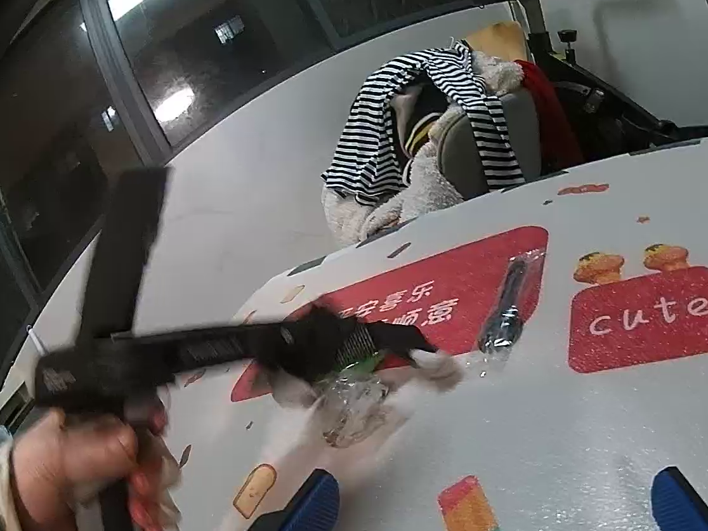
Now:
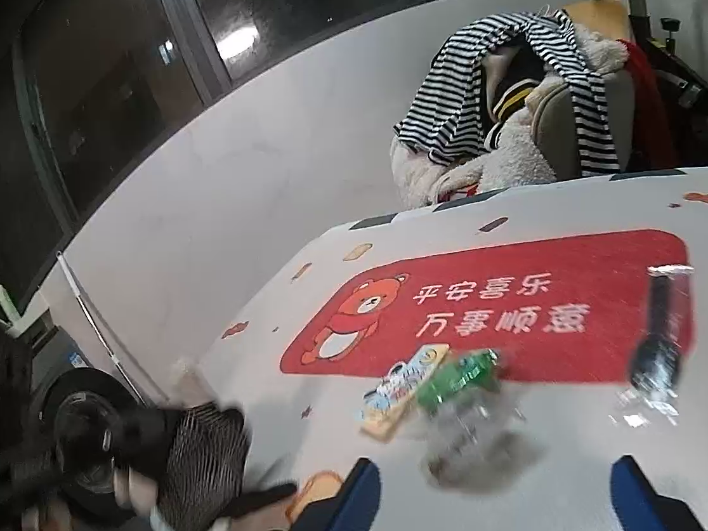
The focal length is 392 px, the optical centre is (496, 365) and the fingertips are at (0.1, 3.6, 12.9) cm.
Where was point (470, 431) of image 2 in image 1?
[351, 408]
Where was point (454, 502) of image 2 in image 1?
[342, 462]
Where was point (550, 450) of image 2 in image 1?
[415, 412]
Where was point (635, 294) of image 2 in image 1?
[498, 281]
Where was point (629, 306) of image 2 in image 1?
[491, 292]
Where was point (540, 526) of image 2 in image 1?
[402, 468]
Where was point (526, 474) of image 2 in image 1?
[396, 433]
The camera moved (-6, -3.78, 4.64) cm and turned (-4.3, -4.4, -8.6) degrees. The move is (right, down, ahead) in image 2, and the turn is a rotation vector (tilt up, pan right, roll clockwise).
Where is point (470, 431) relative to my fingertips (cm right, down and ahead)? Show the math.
In image 1: (351, 408)
Lens distortion: too large to triangulate
Depth: about 18.5 cm
Right of the camera = (x - centre x) * depth / focal length = (470 - 496) * 18.5 / 392 = -1.2 cm
Down from the camera = (y - centre y) * depth / focal length = (431 - 365) * 18.5 / 392 = 3.1 cm
From the fingertips = (right, down, depth) - fingertips = (-1.2, 3.1, 18.5) - (0.1, 3.6, 12.9) = (-1.3, -0.5, 5.6) cm
Would the fingertips close on that exact spot? no
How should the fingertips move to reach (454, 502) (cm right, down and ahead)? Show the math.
In image 1: (342, 462)
Lens distortion: large, but it has little effect on this depth
With the camera's turn undone = (342, 462) rotated by (4.3, 4.4, 8.6) degrees = (368, 408)
Parallax in y = 408 - 502 = -94 px
Pixels from centre = 408 - 365 = 43 px
Depth = (focal length * move down - pixels from centre * move ahead) / parallax = (392 * (-3.78) - 43 * 4.64) / (-94) = (-1481.76 - 199.52) / (-94) = -1681.28 / (-94) = 17.9 cm
Right of the camera: about -2.0 cm
Down from the camera: about 6.6 cm
From the fingertips = (right, down, depth) - fingertips = (-2.0, 6.6, 17.9) - (0.1, 3.6, 12.9) = (-2.1, 3.0, 5.0) cm
Would the fingertips close on that exact spot? no
